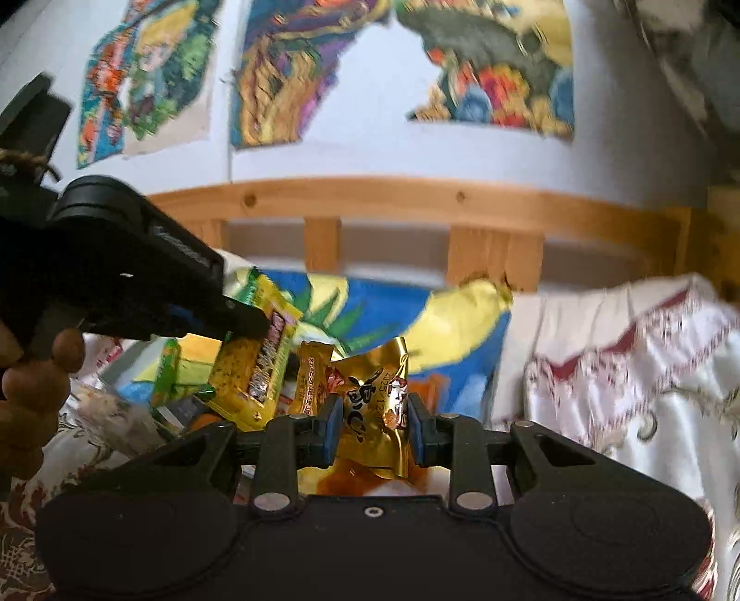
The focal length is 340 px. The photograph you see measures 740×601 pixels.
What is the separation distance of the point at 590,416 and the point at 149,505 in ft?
0.815

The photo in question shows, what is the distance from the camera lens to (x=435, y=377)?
0.749 feet

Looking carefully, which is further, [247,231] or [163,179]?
[163,179]

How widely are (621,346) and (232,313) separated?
29.4 centimetres

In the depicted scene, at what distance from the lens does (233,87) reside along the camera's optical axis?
0.445m

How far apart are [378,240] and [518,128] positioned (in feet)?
0.828

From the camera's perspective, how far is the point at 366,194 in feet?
1.318

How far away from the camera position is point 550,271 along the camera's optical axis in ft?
1.288

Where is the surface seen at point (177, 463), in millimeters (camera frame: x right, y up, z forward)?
(-48, -35, 69)

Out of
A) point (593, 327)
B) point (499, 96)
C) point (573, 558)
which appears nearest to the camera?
point (573, 558)

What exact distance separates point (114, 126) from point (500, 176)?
2.586 feet

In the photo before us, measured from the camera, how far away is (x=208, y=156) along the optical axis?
49.8cm

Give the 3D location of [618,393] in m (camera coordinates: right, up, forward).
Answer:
(0.181, -0.055, 0.205)

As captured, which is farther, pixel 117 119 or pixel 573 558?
pixel 117 119

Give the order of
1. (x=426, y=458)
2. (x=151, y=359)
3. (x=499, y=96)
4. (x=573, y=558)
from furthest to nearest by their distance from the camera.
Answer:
1. (x=499, y=96)
2. (x=151, y=359)
3. (x=426, y=458)
4. (x=573, y=558)

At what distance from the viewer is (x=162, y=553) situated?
3.6 centimetres

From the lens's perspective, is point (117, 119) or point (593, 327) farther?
point (117, 119)

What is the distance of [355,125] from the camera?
43.8cm

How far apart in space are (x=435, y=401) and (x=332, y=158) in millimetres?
390

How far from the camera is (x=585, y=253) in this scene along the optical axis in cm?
37.6

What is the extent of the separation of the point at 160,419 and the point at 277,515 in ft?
0.752

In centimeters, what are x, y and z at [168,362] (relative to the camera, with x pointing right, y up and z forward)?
(-21.4, -4.5, 31.2)

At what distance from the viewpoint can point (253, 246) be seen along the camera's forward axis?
47.6 centimetres
